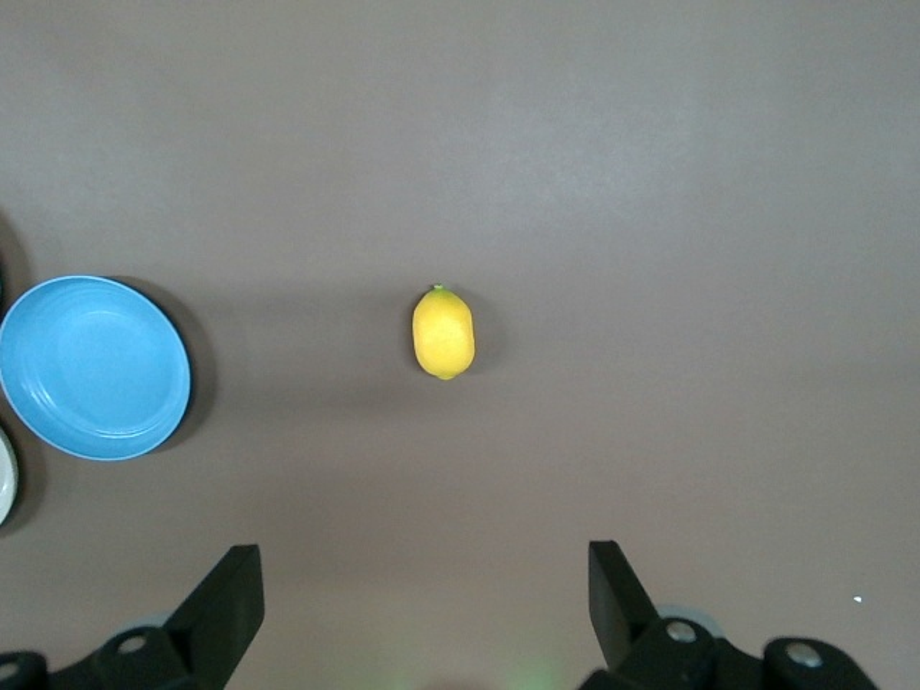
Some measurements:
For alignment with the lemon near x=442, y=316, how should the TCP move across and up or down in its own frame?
0.5 cm to the left / 4.6 cm up
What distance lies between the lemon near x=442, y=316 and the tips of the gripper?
~36.6 cm
